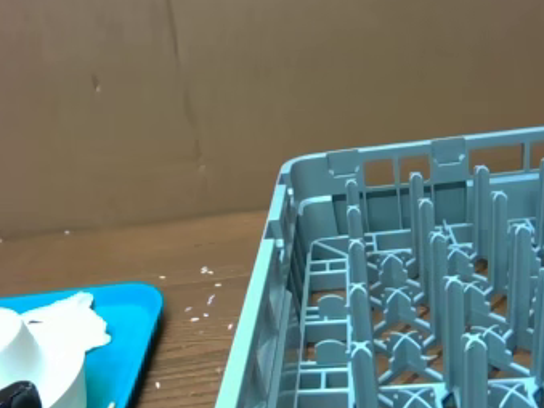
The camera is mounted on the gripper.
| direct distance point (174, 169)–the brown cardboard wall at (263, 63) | 169 millimetres. |
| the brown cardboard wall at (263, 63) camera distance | 575 millimetres. |
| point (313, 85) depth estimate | 580 millimetres. |
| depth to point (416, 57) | 558 millimetres. |
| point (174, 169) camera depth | 639 millimetres. |
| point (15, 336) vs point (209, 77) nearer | Point (15, 336). |
